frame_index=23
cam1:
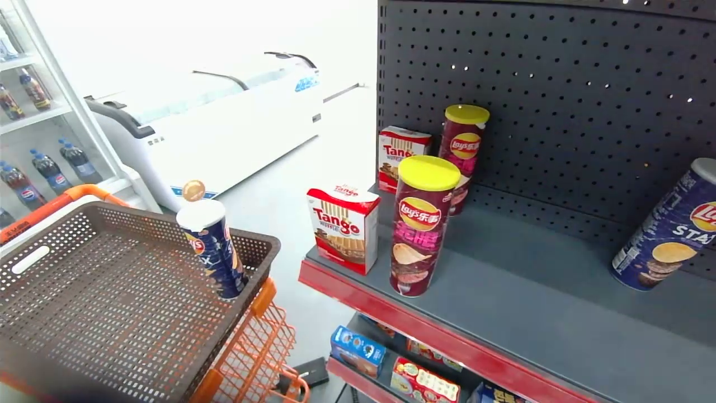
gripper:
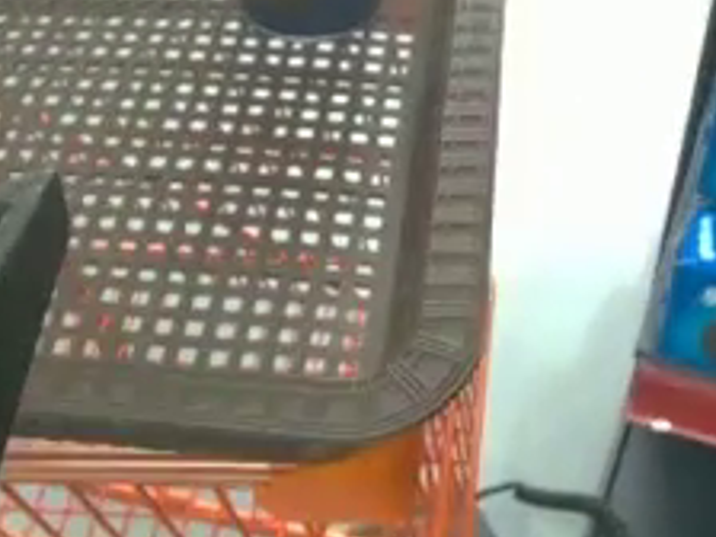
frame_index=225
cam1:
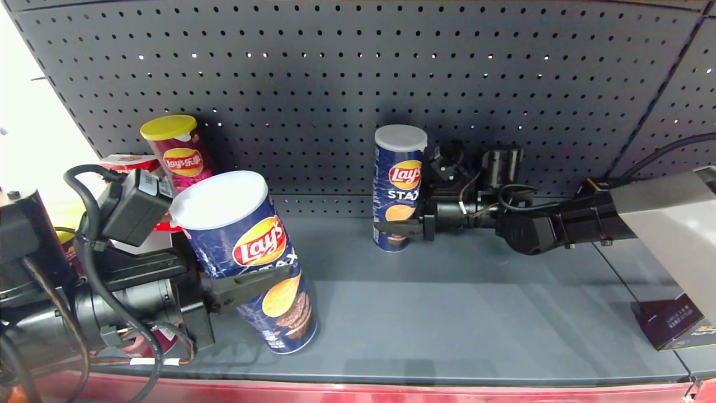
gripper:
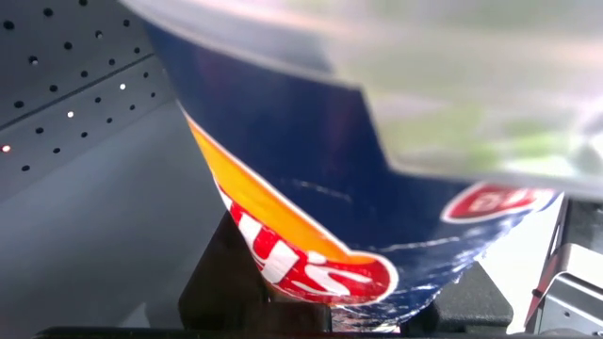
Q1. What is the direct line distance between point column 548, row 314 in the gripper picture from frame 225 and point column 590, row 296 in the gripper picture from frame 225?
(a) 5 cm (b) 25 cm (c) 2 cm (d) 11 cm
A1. a

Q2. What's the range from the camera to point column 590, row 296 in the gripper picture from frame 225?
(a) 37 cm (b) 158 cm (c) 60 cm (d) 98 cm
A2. a

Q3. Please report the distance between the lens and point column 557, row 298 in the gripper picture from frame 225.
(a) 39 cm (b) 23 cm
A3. a

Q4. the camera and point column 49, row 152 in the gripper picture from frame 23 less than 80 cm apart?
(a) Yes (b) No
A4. a

